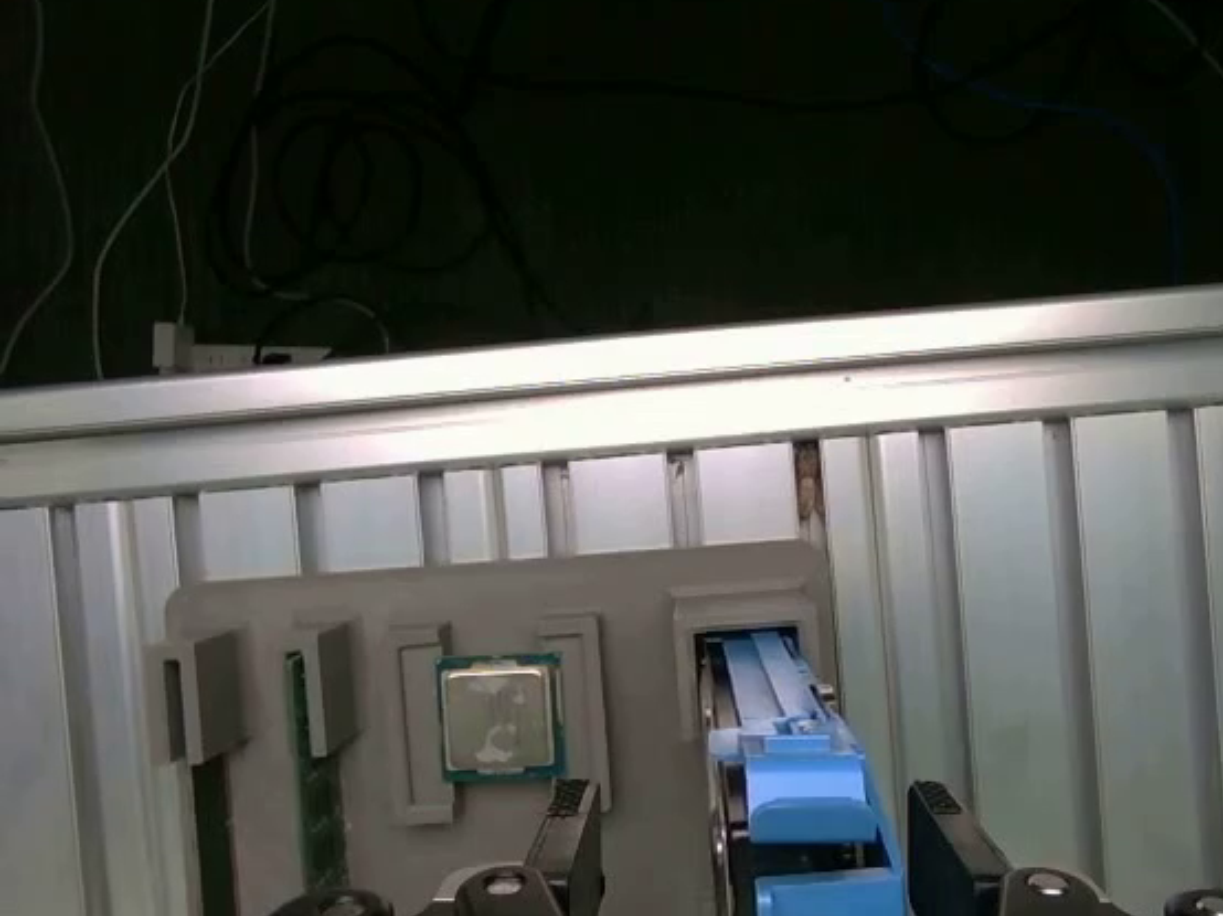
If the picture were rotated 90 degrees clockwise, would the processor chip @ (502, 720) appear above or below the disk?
above

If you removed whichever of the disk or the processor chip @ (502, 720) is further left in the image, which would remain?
the disk

